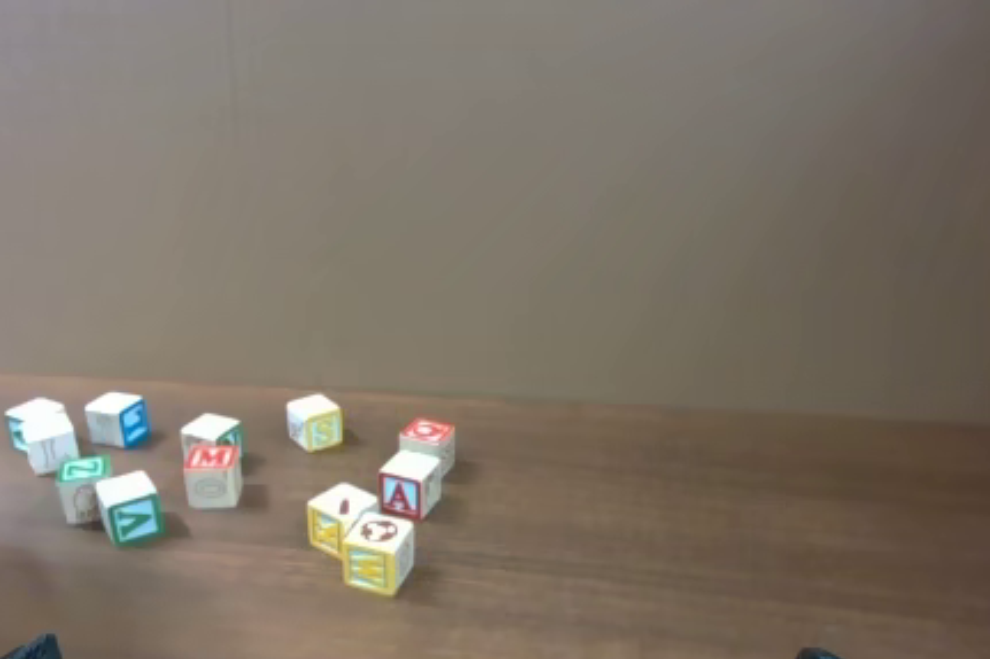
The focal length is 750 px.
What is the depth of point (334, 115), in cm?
55.9
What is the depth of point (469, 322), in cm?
61.6
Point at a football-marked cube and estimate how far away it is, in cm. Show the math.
Position in the image: (343, 504)
Opposite edges: (313, 546), (354, 487)
Span in the image = sqrt((354 - 313)^2 + (546 - 487)^2) = 72 px
Real span: about 4.1 cm
Distance = focal length * real span / span in the image = 750 * 4.1 / 72 = 42.7 cm
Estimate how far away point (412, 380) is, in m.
0.644
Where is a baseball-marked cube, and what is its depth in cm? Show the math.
Position in the image: (118, 423)
Opposite edges: (88, 420), (145, 420)
Span in the image = 145 - 88 = 57 px
Real span: about 4.0 cm
Distance = focal length * real span / span in the image = 750 * 4.0 / 57 = 52.6 cm
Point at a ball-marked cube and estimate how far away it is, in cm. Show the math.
Position in the image: (410, 474)
Opposite edges: (380, 484), (439, 484)
Span in the image = 439 - 380 = 59 px
Real span: about 3.8 cm
Distance = focal length * real span / span in the image = 750 * 3.8 / 59 = 48.3 cm
